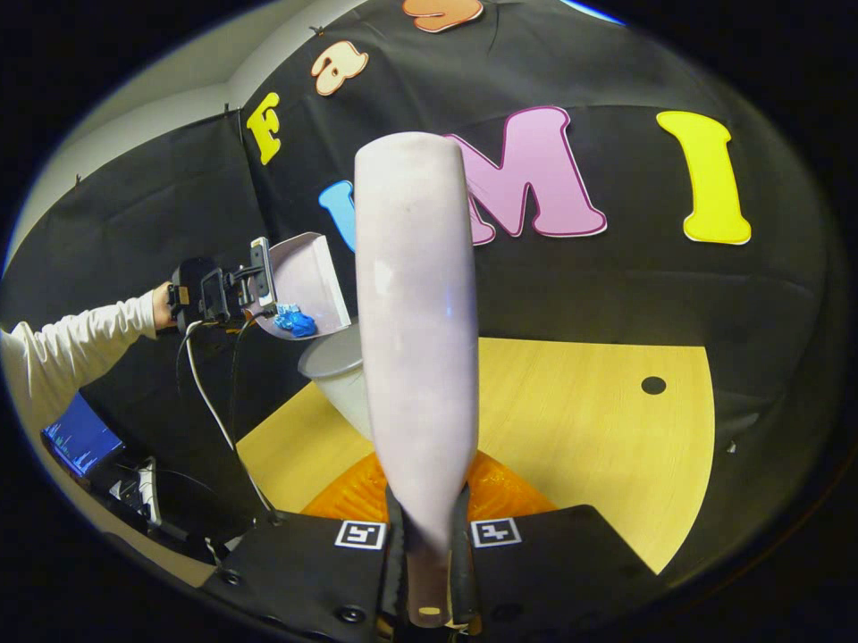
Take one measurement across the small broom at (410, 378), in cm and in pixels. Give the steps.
True span: about 3.8 cm
Edge pixels: (365, 381), (477, 375)
Span in pixels = sqrt((477 - 365)^2 + (381 - 375)^2) = 112 px
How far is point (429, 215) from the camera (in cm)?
8.2
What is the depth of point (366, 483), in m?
0.09
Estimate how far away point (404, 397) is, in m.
0.09
